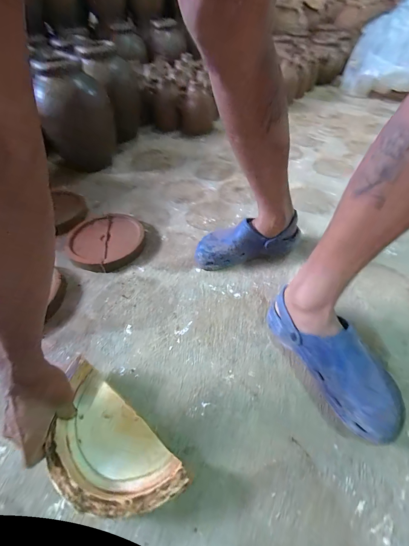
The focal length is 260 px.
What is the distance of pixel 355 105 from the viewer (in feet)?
4.300

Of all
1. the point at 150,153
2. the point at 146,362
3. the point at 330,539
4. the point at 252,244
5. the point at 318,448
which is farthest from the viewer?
the point at 150,153

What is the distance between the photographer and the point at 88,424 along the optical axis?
1.226ft

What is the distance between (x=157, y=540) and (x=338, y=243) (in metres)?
0.446

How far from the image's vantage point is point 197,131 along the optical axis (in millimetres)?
1143

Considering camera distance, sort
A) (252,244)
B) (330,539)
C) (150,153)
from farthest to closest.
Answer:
(150,153) → (252,244) → (330,539)

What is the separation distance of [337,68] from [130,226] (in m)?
1.718

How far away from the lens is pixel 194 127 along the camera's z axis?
1.143 meters

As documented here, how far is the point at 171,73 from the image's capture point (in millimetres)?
1215

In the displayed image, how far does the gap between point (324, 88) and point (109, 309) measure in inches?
68.74

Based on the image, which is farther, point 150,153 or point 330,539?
point 150,153

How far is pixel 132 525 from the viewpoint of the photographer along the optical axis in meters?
0.332

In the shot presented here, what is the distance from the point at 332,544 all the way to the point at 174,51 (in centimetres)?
191.3

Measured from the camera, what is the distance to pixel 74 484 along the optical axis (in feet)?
1.056

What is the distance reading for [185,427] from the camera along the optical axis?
0.405 m

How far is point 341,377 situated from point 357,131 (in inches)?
52.79

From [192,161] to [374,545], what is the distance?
0.989 m

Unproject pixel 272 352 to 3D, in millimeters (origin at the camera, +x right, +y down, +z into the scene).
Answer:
(126, 147, 479)

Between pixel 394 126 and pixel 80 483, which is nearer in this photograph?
pixel 394 126

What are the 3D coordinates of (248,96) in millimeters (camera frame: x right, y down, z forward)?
(61, -246, 359)

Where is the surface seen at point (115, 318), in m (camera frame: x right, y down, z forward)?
(-0.185, 0.094, 0.536)

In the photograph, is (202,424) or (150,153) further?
(150,153)

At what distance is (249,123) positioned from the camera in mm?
391
